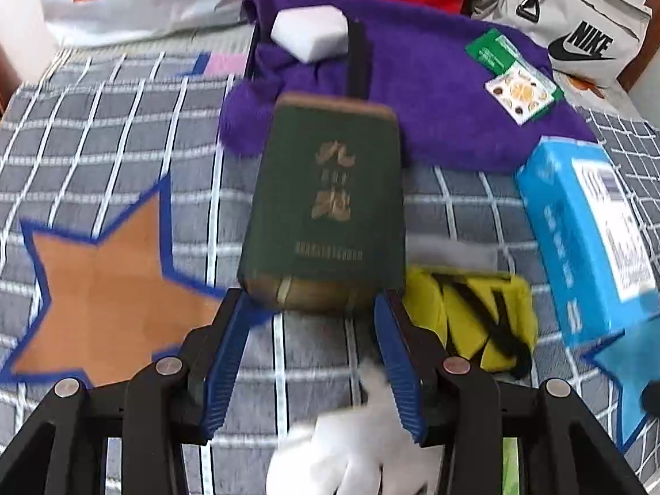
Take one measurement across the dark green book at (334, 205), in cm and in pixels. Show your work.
Actual size ~ 7.6 cm
Opposite edges: (253, 196), (403, 214)
Apparent size = sqrt((403 - 253)**2 + (214 - 196)**2) = 151 px
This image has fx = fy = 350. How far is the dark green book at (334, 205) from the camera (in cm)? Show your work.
Distance = focal length * actual size / apparent size = 350 * 7.6 / 151 = 17.6 cm
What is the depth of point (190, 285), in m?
0.207
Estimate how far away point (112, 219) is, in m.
0.221
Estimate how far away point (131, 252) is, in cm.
21.1
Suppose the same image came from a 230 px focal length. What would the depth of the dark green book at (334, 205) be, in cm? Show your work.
Distance = focal length * actual size / apparent size = 230 * 7.6 / 151 = 11.6 cm
